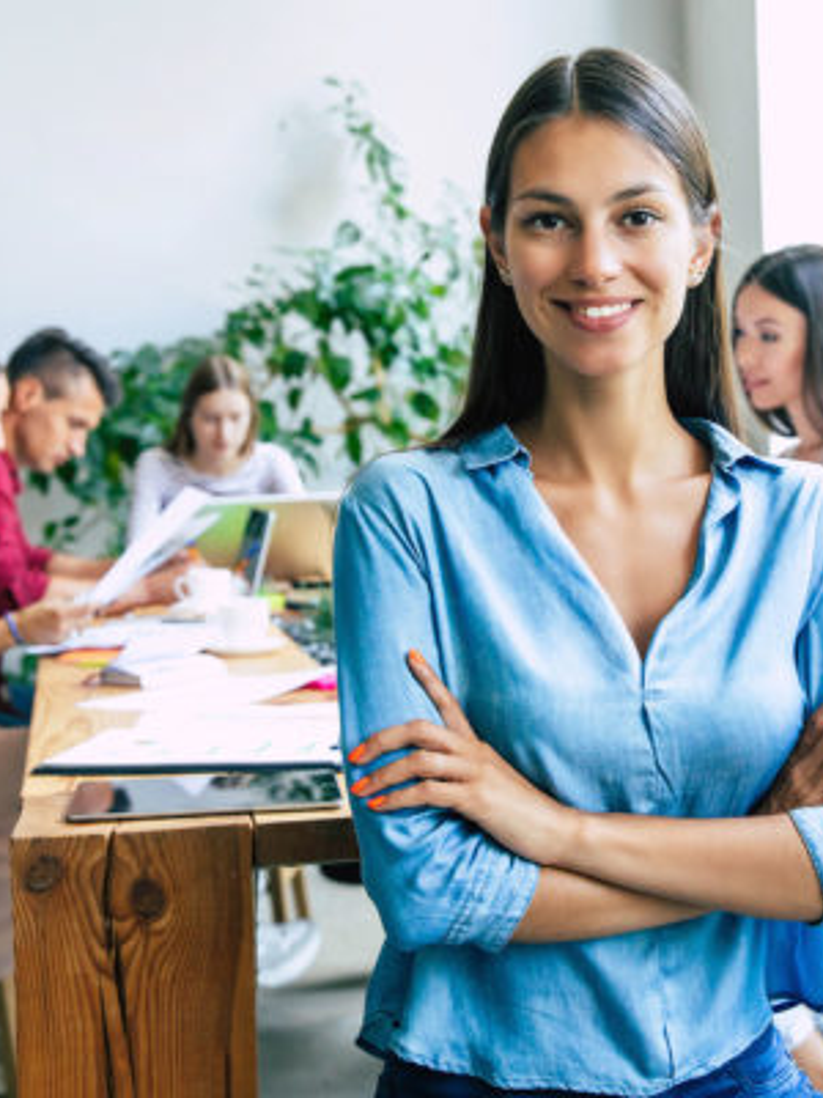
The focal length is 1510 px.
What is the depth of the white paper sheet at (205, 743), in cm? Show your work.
Opposite edges: (38, 762), (341, 750)
Actual span ≈ 33.5 cm
Span in pixels = √((341 − 38)² + (762 − 750)²) = 303 px
Distance = focal length × actual span / span in pixels = 1510 × 33.5 / 303 = 166.9 cm
